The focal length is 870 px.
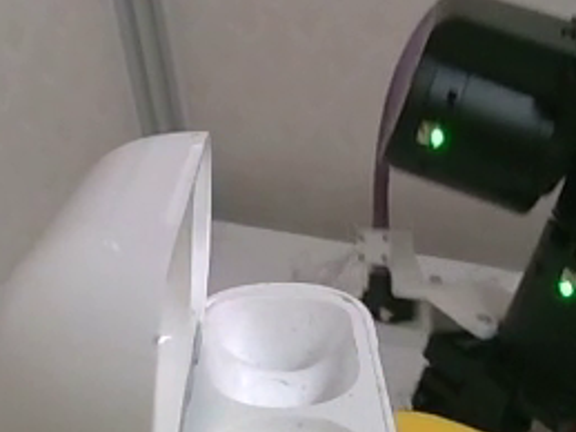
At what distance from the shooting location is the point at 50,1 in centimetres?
76.6

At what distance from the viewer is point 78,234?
2.60 inches

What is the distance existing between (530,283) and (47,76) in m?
0.562

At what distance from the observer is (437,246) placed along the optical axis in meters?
0.848

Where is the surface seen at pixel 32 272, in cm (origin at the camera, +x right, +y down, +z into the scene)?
(-1.8, 0.4, 6.2)

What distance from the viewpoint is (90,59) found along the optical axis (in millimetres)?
829

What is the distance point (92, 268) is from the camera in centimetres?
6.2

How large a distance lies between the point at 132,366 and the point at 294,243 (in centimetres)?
76.8

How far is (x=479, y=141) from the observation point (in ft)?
1.002

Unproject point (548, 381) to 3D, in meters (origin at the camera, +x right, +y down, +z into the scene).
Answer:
(0.097, 0.062, 0.327)

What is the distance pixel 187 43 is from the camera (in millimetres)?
879

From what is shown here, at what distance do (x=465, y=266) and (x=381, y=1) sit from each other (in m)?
0.244

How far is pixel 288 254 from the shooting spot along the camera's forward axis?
0.805m

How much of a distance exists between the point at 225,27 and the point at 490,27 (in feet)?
1.898

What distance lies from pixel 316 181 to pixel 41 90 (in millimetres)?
285

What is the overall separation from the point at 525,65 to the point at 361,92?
0.519 metres

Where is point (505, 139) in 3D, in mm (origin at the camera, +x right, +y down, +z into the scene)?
(76, -27, 304)

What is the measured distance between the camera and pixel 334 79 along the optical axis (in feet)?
2.690
